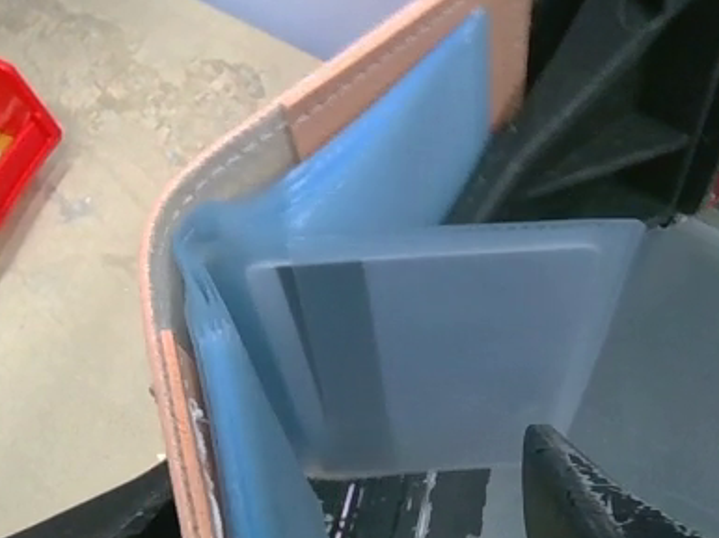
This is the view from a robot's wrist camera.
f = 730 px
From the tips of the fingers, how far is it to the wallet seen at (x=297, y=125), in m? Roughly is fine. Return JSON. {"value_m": 0.07}
